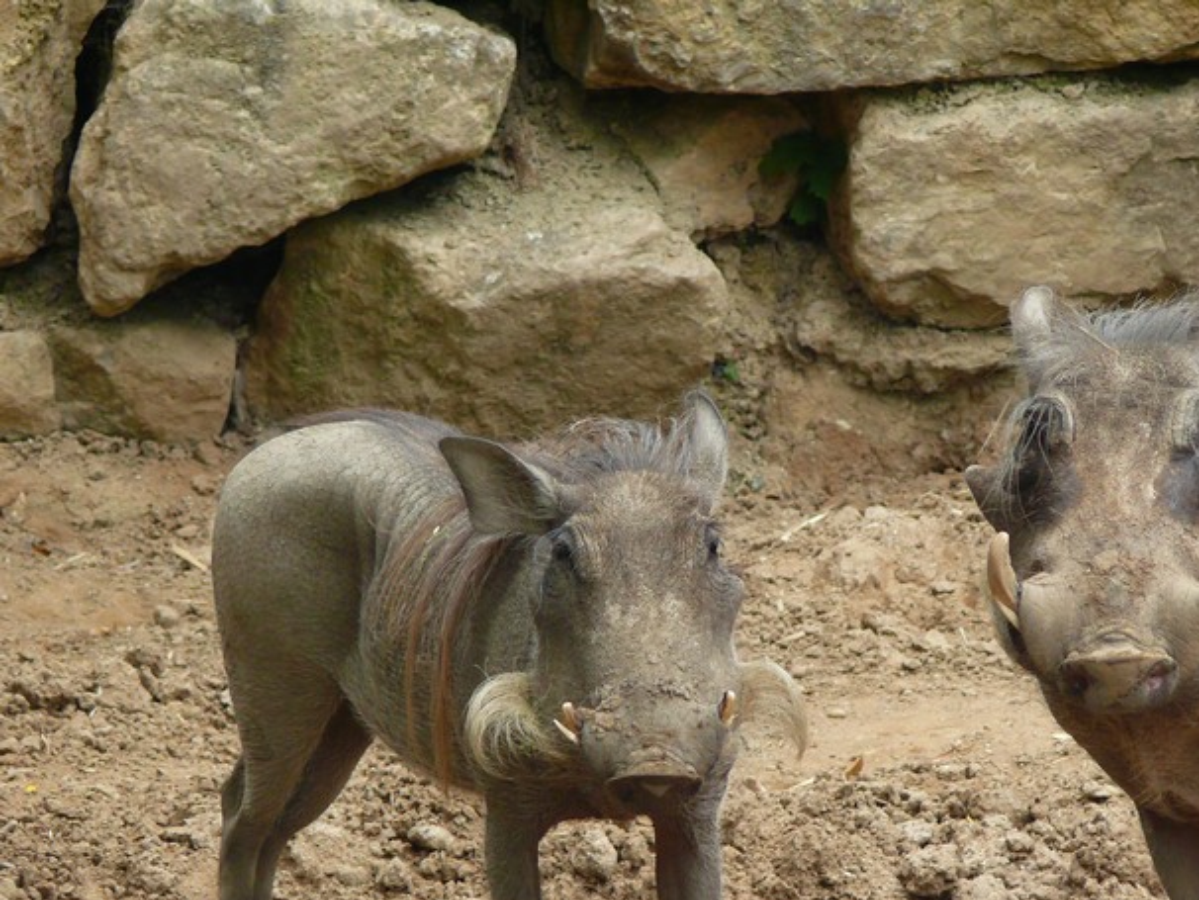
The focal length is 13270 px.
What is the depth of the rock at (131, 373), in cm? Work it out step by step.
Opposite edges: (53, 377), (235, 377)
Physical span ≈ 20.1 cm
Apparent span = 235 − 53 = 182 px
Distance = focal length × physical span ÷ apparent span = 13270 × 20.1 ÷ 182 = 1465.5 cm
